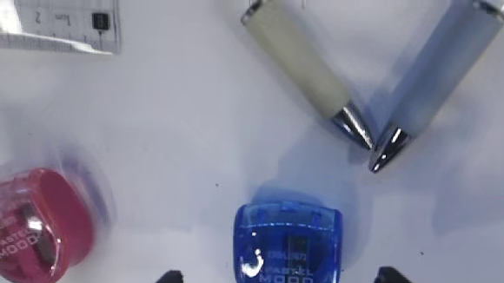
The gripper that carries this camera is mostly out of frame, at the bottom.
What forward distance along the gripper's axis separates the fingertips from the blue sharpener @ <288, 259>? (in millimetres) around 18 millimetres
